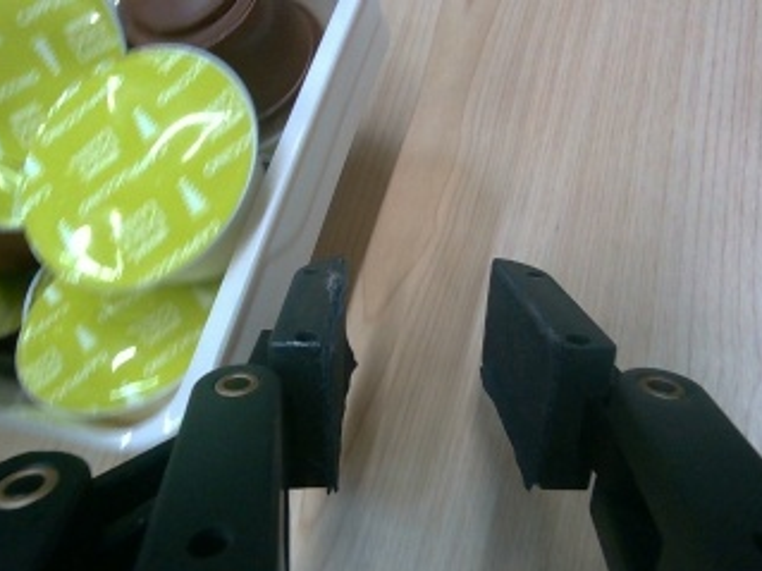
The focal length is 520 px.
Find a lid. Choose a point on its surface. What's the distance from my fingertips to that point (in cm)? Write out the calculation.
Where the fingertips would meet: pixel (414, 321), depth ≈ 11.4 cm
Lid: pixel (144, 151), depth ≈ 10.9 cm
Ahead = object depth - fingertip depth = 10.9 - 11.4 = -0.5 cm
Right of the fingertips ≈ -5.7 cm
Down from the fingertips ≈ -3.6 cm
Distance = sqrt(ahead^2 + right^2 + down^2) = sqrt((-0.5)^2 + (-5.7)^2 + (-3.6)^2) = 6.8 cm
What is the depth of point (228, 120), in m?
0.106
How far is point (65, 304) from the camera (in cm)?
12.9
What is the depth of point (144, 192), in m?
0.108
